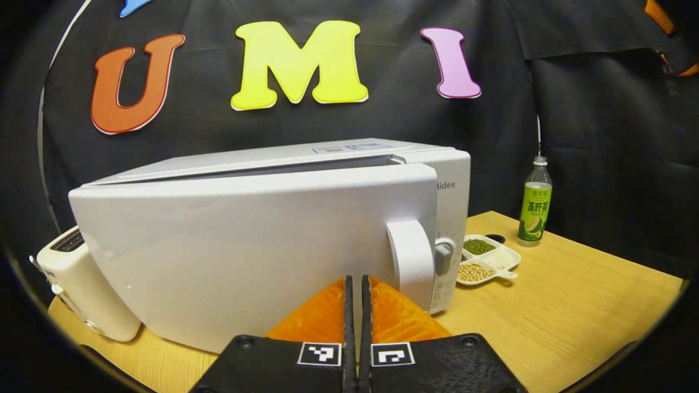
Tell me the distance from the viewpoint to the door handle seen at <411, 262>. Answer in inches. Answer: The depth is 5.2 in.
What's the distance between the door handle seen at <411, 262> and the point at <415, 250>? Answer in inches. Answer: That's roughly 0.3 in.
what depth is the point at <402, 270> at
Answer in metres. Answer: Looks like 0.130 m.
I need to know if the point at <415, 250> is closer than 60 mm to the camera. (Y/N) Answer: N
